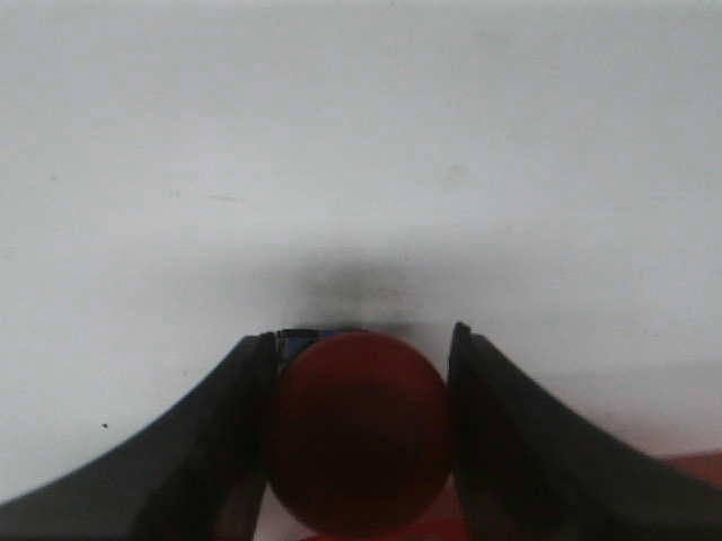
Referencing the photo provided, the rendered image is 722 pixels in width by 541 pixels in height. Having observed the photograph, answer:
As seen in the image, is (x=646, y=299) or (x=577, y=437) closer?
(x=577, y=437)

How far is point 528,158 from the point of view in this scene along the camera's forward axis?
20.2 centimetres

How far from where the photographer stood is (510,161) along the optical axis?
20.2 centimetres

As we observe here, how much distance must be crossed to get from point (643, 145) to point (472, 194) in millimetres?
68

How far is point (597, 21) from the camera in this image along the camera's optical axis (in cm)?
21.2

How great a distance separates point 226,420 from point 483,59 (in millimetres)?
167

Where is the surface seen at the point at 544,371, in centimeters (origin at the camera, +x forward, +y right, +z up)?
(19.1, 6.3, -4.3)

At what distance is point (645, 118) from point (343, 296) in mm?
131

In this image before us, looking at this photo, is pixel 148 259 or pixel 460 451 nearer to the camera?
pixel 460 451

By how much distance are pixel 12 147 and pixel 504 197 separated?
0.17 metres

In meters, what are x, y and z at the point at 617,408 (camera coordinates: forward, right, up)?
(0.191, 0.087, -0.056)

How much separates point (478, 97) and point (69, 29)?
0.482 feet

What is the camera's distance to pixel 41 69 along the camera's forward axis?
19.2 cm

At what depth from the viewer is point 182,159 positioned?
0.19m

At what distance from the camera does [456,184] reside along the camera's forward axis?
19.9 cm

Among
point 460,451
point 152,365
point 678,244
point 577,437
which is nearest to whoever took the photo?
point 577,437

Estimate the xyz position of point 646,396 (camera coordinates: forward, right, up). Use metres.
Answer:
(0.192, 0.098, -0.052)

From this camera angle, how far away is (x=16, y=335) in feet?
0.59

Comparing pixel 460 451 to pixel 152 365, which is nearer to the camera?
pixel 460 451

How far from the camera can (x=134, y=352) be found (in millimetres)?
181

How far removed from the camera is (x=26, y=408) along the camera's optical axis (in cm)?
17.6

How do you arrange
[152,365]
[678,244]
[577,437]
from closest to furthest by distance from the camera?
[577,437] → [152,365] → [678,244]
